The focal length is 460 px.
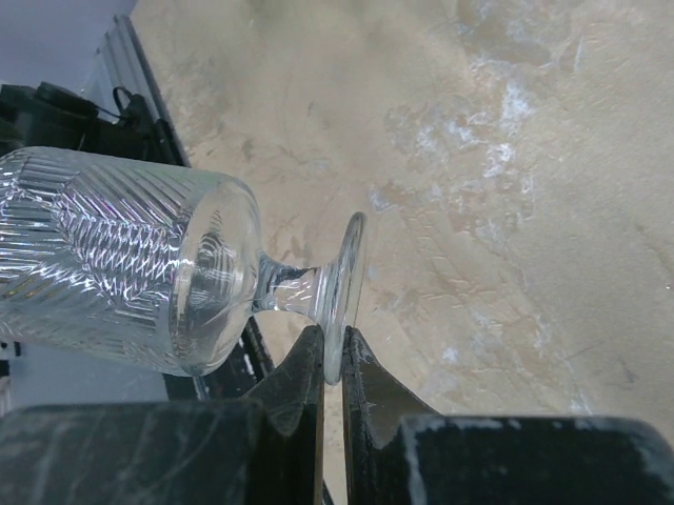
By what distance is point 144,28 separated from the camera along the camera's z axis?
0.614 metres

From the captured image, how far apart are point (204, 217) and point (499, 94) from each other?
0.205 m

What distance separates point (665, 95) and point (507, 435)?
24.2 cm

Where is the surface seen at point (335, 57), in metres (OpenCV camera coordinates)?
(-0.001, -0.153, 0.359)

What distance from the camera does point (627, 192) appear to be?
0.698ft

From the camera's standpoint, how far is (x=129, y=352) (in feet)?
0.439

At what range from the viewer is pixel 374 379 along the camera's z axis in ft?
0.312

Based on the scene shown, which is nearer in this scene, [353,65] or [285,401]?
[285,401]

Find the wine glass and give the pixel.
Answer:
(97, 264)

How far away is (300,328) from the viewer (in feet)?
1.093

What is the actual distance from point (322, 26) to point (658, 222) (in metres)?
0.289

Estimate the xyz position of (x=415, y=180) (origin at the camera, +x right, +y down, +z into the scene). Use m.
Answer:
(0.050, -0.046, 0.291)

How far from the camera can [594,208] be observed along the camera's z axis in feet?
0.724

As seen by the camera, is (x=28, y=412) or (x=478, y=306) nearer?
(x=28, y=412)

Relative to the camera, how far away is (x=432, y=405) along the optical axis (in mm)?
257

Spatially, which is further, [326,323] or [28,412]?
[326,323]

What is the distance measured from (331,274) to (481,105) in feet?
0.609

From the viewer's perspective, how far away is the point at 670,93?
0.208 m
